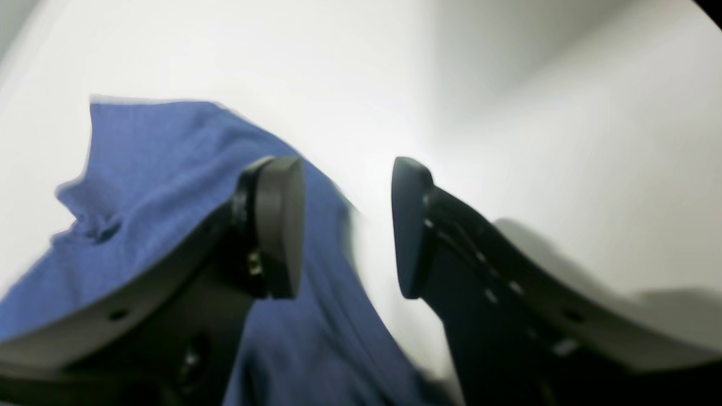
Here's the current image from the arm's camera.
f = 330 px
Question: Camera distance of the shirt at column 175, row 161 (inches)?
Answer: Somewhere near 12.8in.

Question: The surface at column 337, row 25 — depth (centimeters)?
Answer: Somewhere near 27.4cm.

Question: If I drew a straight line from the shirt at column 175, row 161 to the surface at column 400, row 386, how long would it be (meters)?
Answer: About 0.283m.

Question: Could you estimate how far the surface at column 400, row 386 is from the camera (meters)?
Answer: Roughly 0.211m.

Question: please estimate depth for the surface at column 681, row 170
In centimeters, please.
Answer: The surface at column 681, row 170 sits about 17.1cm away.

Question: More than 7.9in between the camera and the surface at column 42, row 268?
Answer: yes

